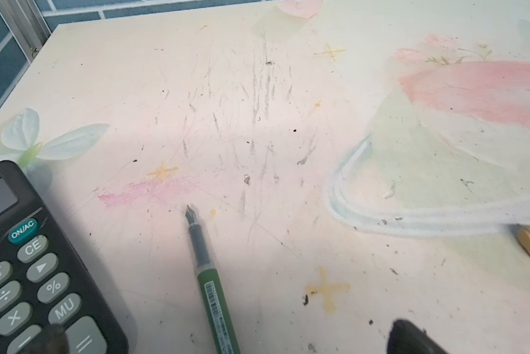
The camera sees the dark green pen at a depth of one hundred eighty millimetres.
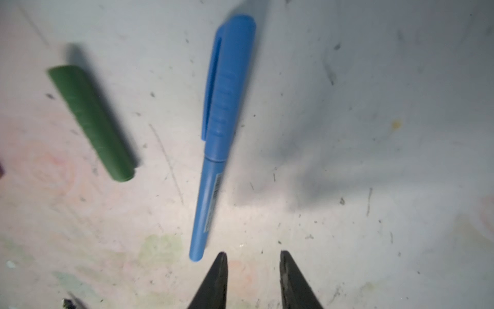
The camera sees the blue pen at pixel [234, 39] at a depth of sixty-eight millimetres.
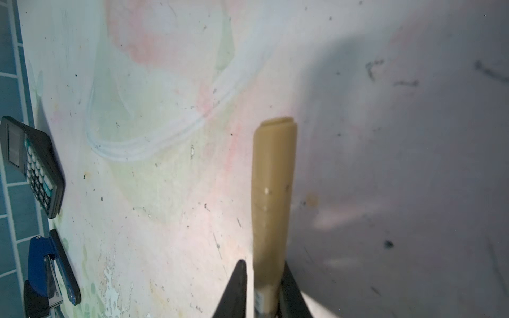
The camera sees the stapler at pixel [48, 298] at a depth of three hundred four millimetres.
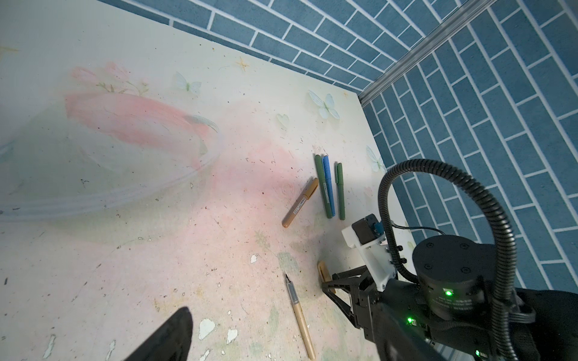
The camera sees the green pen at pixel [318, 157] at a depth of four hundred sixty-one millimetres.
